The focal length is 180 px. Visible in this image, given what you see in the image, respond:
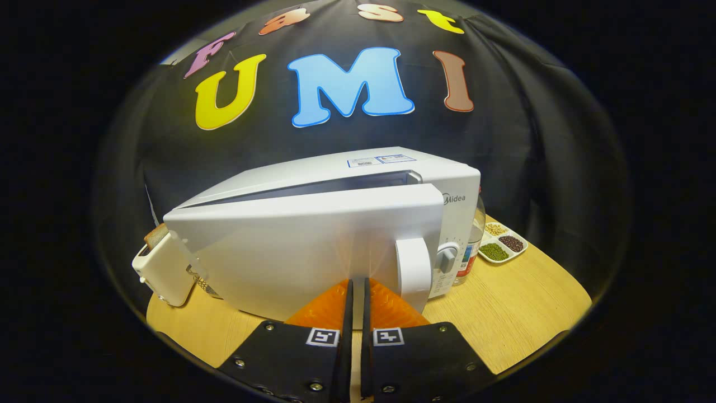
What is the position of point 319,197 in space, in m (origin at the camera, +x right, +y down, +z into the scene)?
(-0.031, -0.009, 0.127)

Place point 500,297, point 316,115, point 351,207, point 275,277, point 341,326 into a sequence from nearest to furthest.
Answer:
point 341,326 < point 351,207 < point 275,277 < point 500,297 < point 316,115

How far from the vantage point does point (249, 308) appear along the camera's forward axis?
21.3cm

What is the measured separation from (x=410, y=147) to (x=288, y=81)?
1.491ft

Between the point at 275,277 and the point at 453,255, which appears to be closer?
the point at 275,277

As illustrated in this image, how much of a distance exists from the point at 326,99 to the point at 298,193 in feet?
1.417

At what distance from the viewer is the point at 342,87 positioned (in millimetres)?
412

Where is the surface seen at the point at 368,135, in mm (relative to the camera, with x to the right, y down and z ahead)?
(15, -240, 487)

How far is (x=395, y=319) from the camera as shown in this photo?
0.277ft

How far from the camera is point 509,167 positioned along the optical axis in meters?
0.525

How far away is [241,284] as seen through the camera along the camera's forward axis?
0.553ft

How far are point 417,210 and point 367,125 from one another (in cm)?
44.7

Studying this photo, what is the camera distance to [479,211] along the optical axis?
0.235 meters

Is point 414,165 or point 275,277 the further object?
point 414,165

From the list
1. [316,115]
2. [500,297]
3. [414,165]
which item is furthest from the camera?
[316,115]

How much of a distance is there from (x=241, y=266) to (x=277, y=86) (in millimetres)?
569

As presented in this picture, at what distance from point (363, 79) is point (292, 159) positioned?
349 mm

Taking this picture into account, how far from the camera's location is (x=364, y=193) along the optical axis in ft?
0.418

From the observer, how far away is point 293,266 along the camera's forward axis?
0.468 ft

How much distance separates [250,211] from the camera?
12.1 cm

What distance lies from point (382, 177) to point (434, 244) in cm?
8.7

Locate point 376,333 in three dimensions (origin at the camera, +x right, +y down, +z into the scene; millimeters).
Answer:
(6, 67, 66)

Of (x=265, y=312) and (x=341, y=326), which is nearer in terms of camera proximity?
(x=341, y=326)
